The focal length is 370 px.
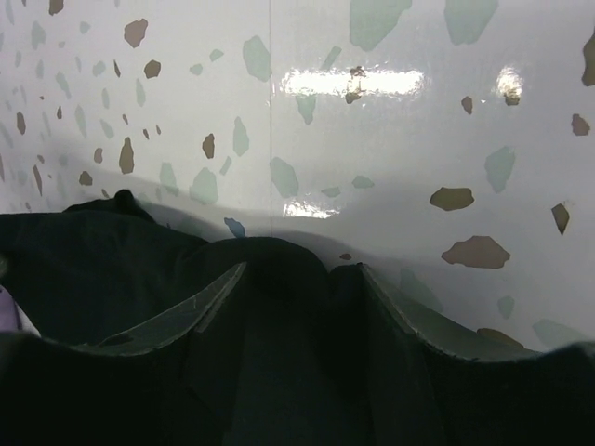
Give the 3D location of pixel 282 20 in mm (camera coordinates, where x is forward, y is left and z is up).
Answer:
(139, 9, 79)

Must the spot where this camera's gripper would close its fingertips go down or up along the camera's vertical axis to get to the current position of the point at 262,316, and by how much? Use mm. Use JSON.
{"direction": "down", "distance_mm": 19}

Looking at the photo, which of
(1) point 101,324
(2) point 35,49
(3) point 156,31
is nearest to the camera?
(3) point 156,31

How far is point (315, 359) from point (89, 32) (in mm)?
215

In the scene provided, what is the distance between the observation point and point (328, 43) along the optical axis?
0.431ft

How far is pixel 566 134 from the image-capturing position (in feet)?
0.333

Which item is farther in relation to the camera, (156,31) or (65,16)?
(65,16)

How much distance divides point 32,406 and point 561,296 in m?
0.133

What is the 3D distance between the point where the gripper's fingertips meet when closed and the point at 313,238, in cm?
1.8

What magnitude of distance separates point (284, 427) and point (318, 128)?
5.17 inches

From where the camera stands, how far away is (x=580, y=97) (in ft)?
0.320

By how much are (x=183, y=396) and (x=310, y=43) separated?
123 millimetres

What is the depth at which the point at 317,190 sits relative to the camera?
0.499 feet

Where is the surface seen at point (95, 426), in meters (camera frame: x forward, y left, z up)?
(0.048, 0.028, -0.026)

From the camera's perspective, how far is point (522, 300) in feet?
0.395

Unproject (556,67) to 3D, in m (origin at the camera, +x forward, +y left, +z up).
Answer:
(0.098, -0.068, 0.044)

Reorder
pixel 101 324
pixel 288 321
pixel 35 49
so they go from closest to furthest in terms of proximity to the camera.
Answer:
pixel 288 321
pixel 101 324
pixel 35 49

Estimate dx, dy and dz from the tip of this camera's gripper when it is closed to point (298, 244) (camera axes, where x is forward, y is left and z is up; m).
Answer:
(0.016, 0.001, 0.011)

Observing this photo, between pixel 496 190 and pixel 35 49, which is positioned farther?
pixel 35 49

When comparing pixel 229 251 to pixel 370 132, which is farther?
pixel 229 251

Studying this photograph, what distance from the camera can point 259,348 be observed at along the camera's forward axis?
159mm

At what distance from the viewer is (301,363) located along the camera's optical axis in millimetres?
154

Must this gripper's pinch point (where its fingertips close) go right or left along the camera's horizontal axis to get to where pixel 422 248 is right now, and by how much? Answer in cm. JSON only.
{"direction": "right", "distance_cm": 4.5}

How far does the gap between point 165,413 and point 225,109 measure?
136 millimetres

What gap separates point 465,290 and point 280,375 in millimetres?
85

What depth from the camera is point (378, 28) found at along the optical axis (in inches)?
4.74

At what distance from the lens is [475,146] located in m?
0.115
